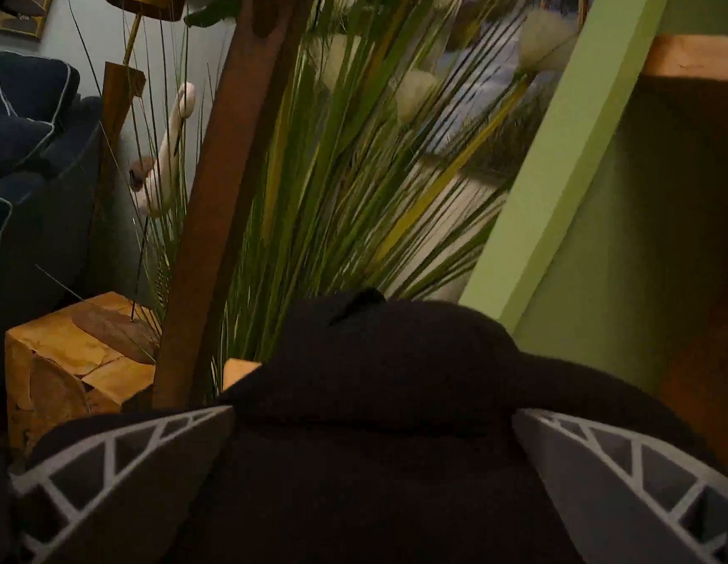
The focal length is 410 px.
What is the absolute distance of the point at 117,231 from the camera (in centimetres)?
132.6

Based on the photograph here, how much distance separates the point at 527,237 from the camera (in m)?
0.27

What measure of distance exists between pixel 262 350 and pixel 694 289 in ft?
2.38

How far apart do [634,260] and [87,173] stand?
4.578ft

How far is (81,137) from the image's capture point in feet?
3.92

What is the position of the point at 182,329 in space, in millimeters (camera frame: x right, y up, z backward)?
(-242, -61, -531)

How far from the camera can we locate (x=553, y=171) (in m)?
0.26

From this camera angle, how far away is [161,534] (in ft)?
0.25

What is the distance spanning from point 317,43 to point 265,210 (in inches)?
10.58

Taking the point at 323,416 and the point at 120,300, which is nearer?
the point at 323,416

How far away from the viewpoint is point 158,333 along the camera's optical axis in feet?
3.17

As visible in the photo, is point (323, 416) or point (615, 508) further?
point (323, 416)

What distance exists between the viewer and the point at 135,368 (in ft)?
2.97

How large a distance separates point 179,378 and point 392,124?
1.724 feet

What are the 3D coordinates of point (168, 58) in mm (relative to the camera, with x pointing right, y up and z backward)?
(-736, 845, -1457)

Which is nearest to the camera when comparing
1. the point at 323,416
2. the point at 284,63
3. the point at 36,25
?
the point at 323,416

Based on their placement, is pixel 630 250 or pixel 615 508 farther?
pixel 630 250

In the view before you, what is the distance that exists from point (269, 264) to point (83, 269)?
2.901ft

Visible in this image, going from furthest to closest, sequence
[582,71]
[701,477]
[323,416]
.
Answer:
1. [582,71]
2. [323,416]
3. [701,477]

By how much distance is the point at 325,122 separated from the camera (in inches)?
22.60

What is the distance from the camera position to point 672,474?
6.7 cm

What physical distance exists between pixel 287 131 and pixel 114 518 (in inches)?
24.17

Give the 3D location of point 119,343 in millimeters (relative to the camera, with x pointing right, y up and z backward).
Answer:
(-589, -144, -937)
